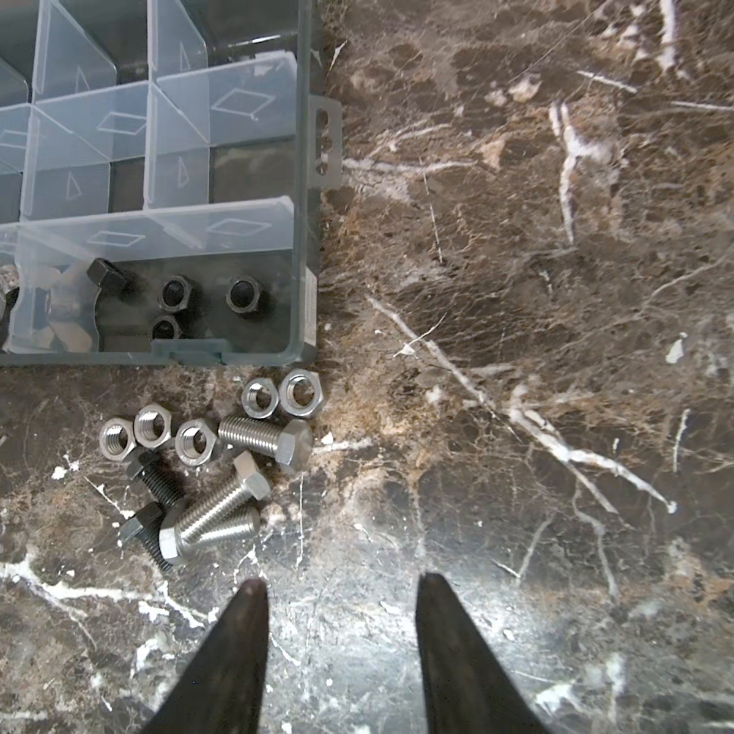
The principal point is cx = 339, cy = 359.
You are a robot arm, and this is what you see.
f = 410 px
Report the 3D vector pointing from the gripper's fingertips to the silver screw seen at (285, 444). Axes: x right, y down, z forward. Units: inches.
(-1.1, -0.5, 4.4)

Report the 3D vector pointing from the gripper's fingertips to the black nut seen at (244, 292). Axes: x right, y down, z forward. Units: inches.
(-2.2, -3.5, 5.6)

